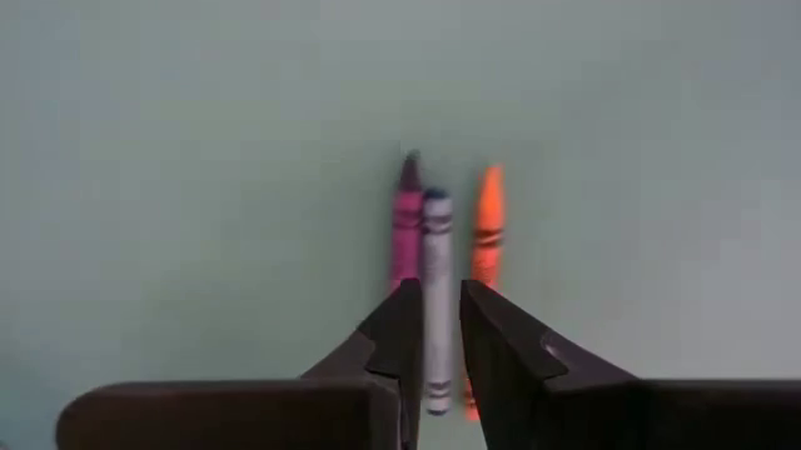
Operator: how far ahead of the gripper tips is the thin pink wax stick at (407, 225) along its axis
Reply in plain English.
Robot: To be level with the thin pink wax stick at (407, 225), the gripper must still advance 49 mm.
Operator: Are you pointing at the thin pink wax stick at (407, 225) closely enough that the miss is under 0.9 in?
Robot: yes
